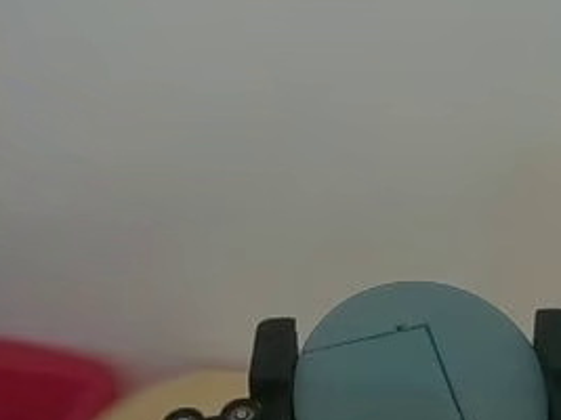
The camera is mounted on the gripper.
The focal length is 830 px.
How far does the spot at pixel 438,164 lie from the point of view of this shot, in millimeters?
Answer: 292 millimetres
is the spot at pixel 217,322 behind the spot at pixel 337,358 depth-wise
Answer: yep
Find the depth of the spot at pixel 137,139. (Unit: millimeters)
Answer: 327 millimetres
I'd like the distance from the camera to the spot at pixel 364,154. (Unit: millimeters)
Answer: 299 millimetres
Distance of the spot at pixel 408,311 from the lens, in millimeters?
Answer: 153 millimetres
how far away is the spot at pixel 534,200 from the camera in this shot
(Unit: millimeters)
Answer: 288 millimetres
